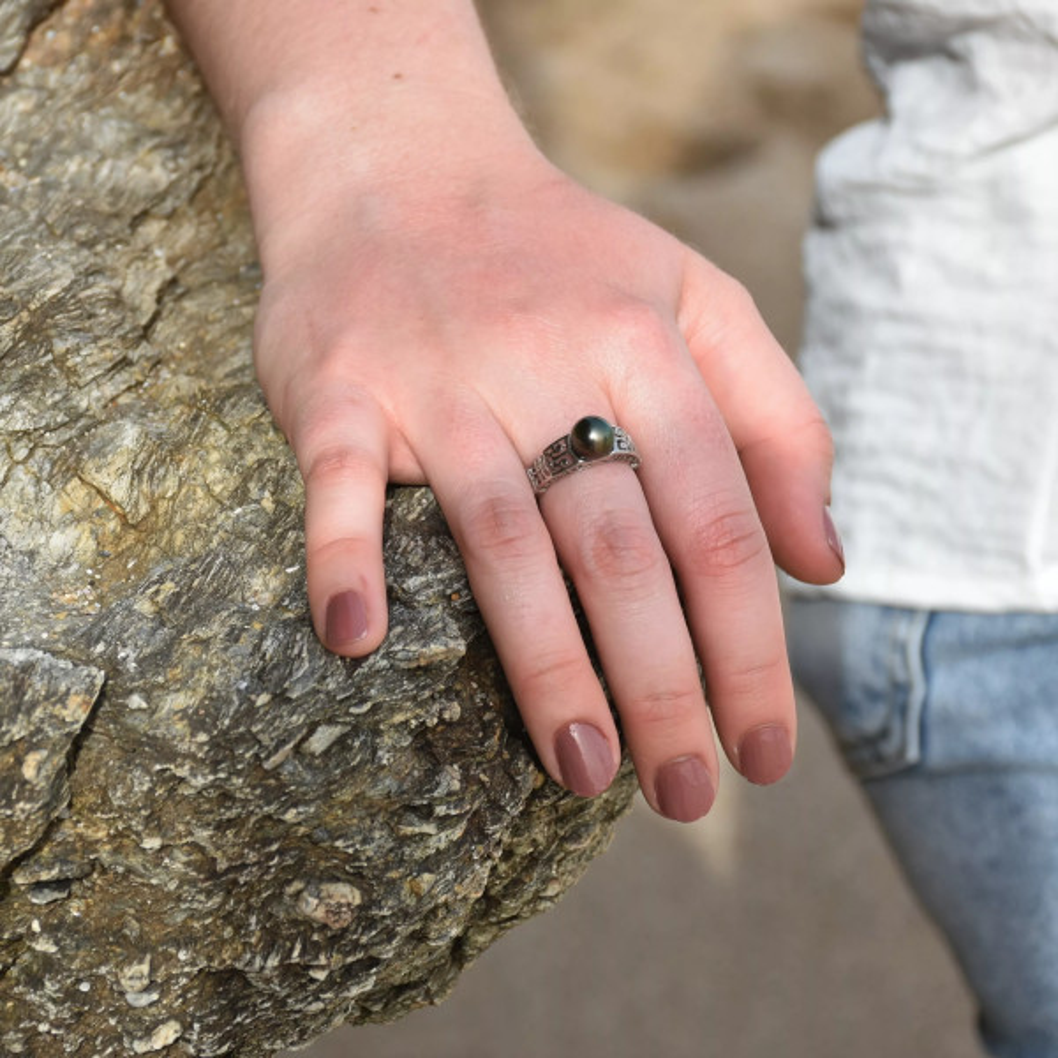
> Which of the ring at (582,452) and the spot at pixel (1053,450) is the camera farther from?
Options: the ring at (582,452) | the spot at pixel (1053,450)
the spot at pixel (1053,450)
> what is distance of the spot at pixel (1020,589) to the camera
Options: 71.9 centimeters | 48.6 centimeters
48.6 centimeters
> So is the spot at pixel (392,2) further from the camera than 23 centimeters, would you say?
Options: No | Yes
Yes
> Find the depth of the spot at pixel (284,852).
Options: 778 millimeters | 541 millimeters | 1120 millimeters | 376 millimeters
376 millimeters
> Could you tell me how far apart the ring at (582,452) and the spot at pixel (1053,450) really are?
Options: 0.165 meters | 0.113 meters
0.165 meters
